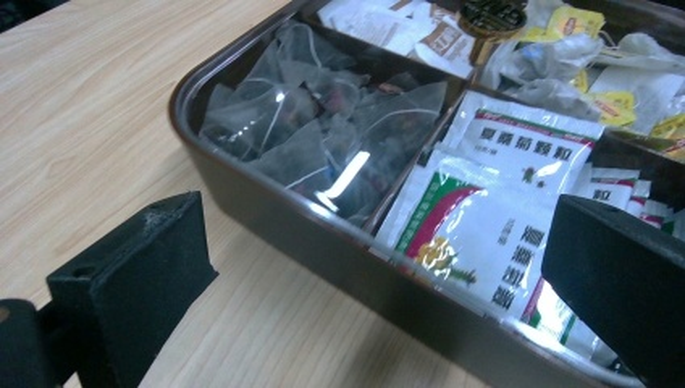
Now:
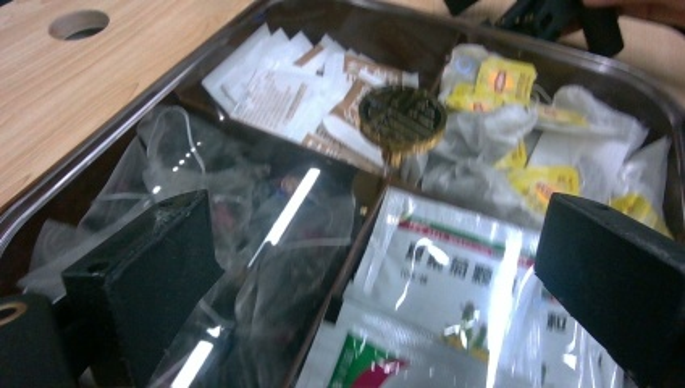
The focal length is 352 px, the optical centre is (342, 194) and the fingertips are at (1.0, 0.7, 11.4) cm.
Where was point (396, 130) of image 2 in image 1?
[488, 24]
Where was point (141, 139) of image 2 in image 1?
[278, 41]
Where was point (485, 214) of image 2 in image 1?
[549, 110]
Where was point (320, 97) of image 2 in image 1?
[410, 32]
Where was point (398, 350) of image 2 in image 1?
[475, 182]
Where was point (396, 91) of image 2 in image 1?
[488, 1]
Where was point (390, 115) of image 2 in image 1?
[483, 15]
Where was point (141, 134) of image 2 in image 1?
[278, 38]
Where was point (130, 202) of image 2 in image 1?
[267, 86]
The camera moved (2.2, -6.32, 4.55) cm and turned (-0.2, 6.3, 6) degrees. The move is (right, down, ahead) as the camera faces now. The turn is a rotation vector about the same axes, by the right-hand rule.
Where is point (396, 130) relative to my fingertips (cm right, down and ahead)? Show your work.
Same point in image 1: (488, 24)
Lens distortion: small
With the camera's turn undone = (488, 24) rotated by (0.2, -6.3, -6) degrees = (427, 17)
Parallax in y = 17 - 130 = -113 px
Pixels from centre = 17 - 194 = -177 px
Depth = (focal length × move down - pixels from centre × move ahead) / parallax = (352 × (-6.32) - (-177) × 4.55) / (-113) = (-2224.64 - (-805.35)) / (-113) = -1419.29 / (-113) = 12.6 cm
Right of the camera = (x - centre x) × depth / focal length = (396 - 342) × 12.6 / 352 = 1.9 cm
Down from the camera = (y - centre y) × depth / focal length = (130 - 194) × 12.6 / 352 = -2.3 cm
Offset = (right, down, depth) - fingertips = (1.9, -2.3, 12.6) - (1.0, 0.7, 11.4) = (0.9, -3.0, 1.2) cm
Is that point where the fingertips would close? no
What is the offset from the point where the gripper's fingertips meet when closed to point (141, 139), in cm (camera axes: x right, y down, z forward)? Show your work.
Same point in image 1: (278, 41)
Lens distortion: small
With the camera's turn undone = (278, 41) rotated by (0.2, -6.3, -6) degrees = (221, 45)
Parallax in y = 45 - 139 = -94 px
Pixels from centre = 45 - 194 = -149 px
Depth = (focal length × move down - pixels from centre × move ahead) / parallax = (352 × (-6.32) - (-149) × 4.55) / (-94) = (-2224.64 - (-677.95)) / (-94) = -1546.69 / (-94) = 16.5 cm
Right of the camera = (x - centre x) × depth / focal length = (141 - 342) × 16.5 / 352 = -9.4 cm
Down from the camera = (y - centre y) × depth / focal length = (139 - 194) × 16.5 / 352 = -2.6 cm
Offset = (right, down, depth) - fingertips = (-9.4, -2.6, 16.5) - (1.0, 0.7, 11.4) = (-10.4, -3.3, 5.1) cm
Is that point where the fingertips would close? no
